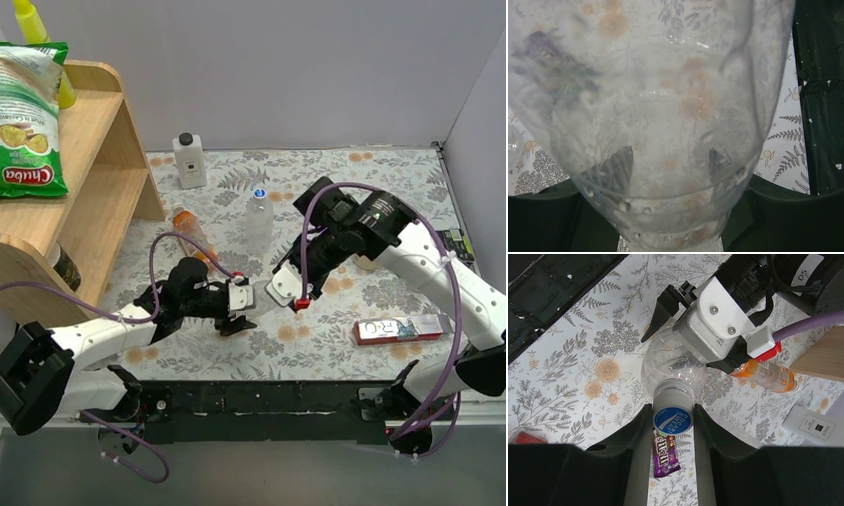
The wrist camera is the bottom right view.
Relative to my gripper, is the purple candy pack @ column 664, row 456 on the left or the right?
Left.
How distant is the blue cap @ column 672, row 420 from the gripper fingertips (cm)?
1.4 cm.
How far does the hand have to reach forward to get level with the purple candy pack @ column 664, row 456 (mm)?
78 mm.
